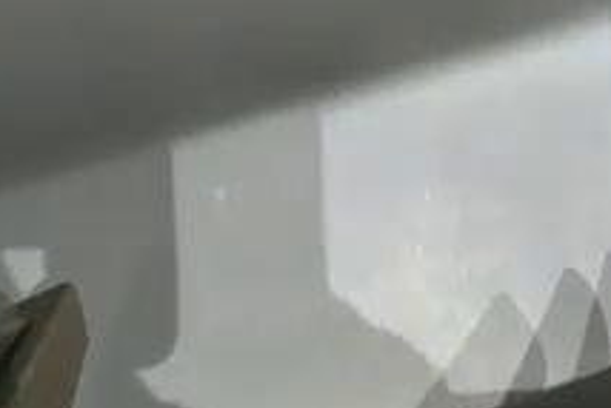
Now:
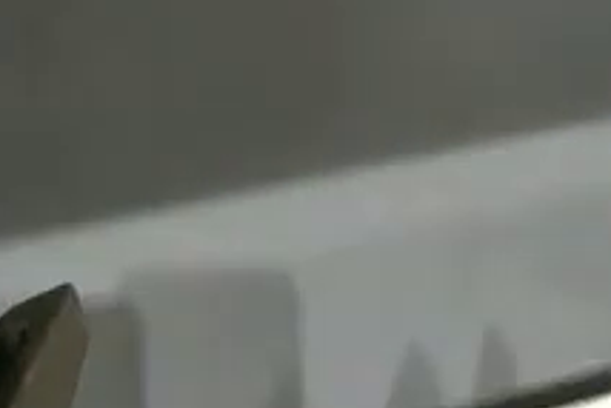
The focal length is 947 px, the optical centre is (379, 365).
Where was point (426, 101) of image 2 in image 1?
out of view
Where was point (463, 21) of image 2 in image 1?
out of view
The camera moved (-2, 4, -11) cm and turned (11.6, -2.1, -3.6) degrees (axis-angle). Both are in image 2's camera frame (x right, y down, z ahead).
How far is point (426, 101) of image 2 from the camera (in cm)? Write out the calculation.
In image 1: out of view, so can't triangulate
Depth by eye ≈ 29.9 cm
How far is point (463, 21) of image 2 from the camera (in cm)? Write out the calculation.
In image 1: out of view, so can't triangulate
Depth by eye ≈ 31.6 cm
